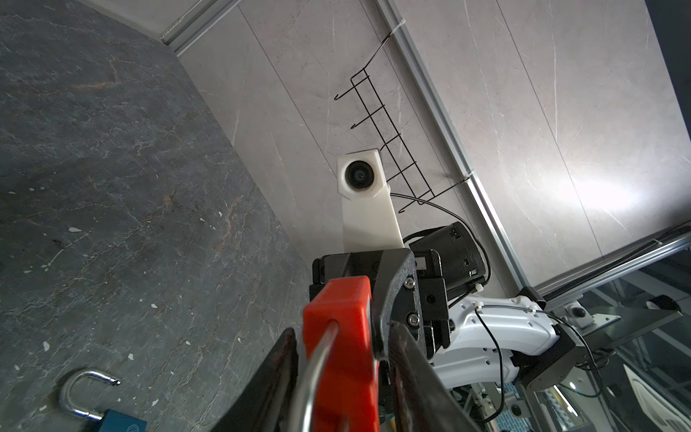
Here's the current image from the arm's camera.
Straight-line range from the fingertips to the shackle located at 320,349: 0.03 m.
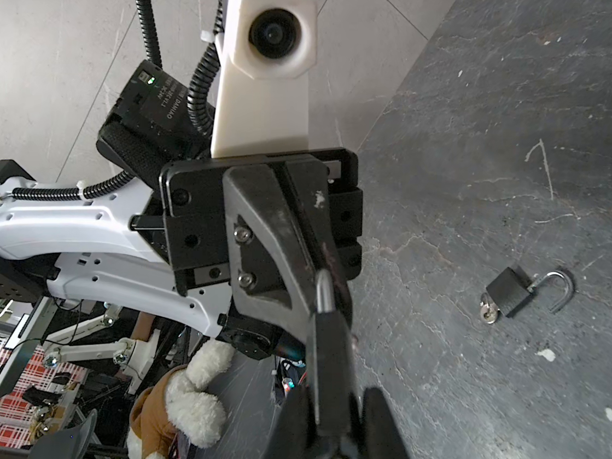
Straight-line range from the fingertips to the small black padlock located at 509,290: 0.27 m.
